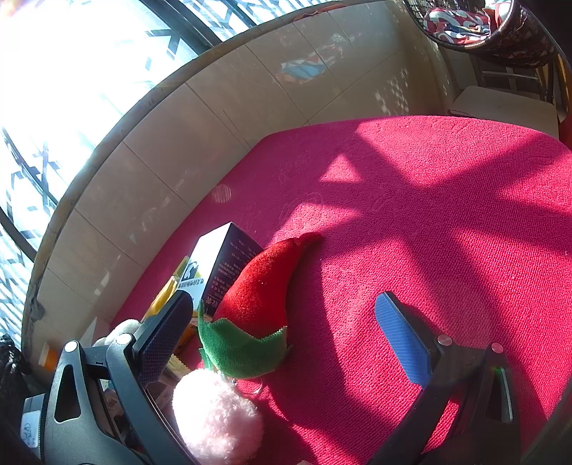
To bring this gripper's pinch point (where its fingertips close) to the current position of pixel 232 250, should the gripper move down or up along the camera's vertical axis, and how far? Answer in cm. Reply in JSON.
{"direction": "up", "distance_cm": 2.3}

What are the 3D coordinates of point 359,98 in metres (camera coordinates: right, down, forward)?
(0.269, -0.474, 0.640)

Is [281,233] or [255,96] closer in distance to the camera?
[281,233]

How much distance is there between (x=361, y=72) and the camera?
613 millimetres

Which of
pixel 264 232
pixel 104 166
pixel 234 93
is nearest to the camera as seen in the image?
pixel 264 232

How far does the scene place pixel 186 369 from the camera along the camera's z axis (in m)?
0.146

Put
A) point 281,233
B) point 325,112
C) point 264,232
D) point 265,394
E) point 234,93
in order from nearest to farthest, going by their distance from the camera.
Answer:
point 265,394
point 281,233
point 264,232
point 234,93
point 325,112

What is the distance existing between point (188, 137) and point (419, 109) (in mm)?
1095

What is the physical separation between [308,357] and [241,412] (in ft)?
0.176

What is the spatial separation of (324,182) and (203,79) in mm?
431

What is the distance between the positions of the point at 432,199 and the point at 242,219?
23.0 centimetres

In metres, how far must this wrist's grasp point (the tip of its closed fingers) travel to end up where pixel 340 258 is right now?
0.051

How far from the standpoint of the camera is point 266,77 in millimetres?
476

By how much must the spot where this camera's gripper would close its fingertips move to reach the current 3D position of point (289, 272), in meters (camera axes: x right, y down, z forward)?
(0.004, -0.008, 0.029)

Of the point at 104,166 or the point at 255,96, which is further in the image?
the point at 255,96

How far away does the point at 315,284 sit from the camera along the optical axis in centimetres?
15.3

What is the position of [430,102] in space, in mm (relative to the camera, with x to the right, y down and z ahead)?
(854, -759, 892)

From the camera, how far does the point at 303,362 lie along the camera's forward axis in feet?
0.391

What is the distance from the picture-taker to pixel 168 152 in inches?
16.76

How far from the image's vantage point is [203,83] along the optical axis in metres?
0.411

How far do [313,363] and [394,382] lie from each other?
0.166ft

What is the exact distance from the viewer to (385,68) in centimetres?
66.4

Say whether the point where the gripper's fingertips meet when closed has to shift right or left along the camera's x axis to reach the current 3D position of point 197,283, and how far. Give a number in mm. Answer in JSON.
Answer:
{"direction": "left", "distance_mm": 65}

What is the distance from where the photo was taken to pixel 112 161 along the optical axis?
36.4cm

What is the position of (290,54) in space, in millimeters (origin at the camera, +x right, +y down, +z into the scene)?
(22, -516, 481)

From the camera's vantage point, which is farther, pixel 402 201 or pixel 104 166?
pixel 104 166

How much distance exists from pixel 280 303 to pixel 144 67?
81.5 cm
